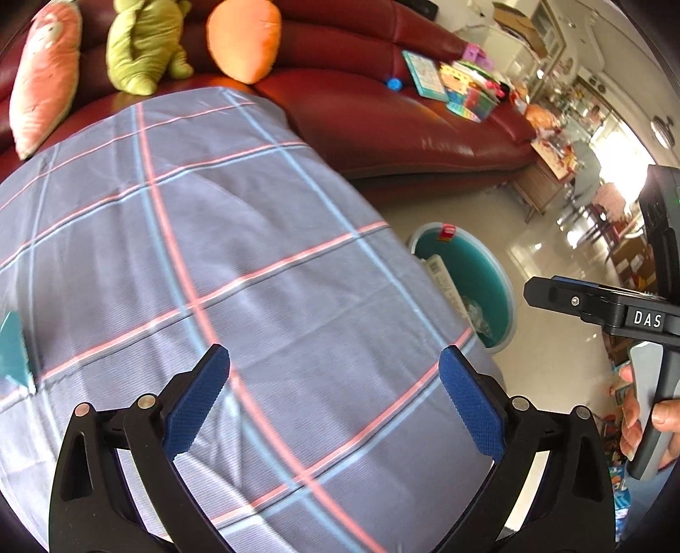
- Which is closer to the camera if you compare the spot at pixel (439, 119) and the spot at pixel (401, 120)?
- the spot at pixel (401, 120)
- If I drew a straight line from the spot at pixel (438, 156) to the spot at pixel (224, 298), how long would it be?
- ~77.8 cm
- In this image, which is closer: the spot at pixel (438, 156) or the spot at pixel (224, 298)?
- the spot at pixel (224, 298)
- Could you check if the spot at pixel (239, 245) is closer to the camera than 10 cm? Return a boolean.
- false
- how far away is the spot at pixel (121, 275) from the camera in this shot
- ~16.8 cm
